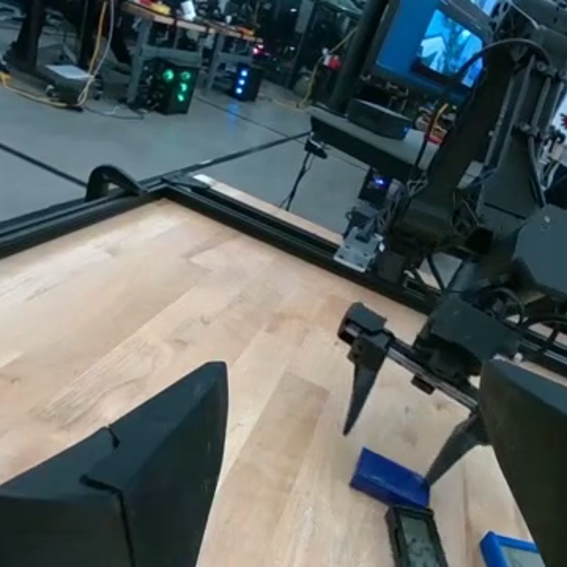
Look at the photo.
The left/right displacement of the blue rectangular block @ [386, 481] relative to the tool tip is 53 millimeters right.
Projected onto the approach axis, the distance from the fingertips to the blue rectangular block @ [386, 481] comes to 226 millimeters.
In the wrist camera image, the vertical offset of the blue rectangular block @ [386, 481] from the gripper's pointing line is 222 millimeters down.
